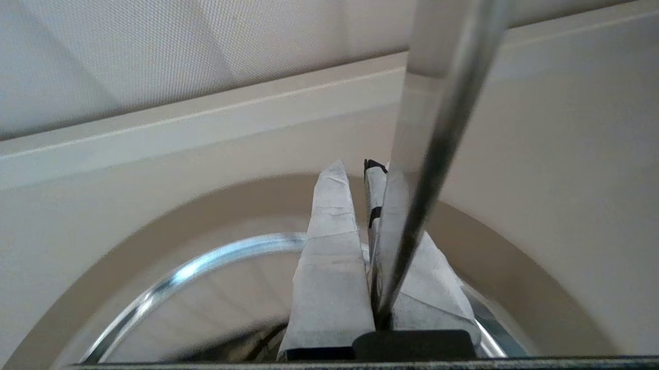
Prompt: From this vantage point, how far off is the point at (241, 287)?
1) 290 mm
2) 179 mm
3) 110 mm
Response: 2

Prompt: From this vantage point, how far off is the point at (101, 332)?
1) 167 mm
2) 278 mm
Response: 1

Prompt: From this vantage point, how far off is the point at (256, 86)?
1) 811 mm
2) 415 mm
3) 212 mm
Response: 3

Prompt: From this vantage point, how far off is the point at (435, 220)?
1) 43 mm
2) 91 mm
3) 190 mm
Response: 3

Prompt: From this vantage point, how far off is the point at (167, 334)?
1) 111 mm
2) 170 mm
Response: 2

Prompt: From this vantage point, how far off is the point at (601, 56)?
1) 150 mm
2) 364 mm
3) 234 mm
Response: 3

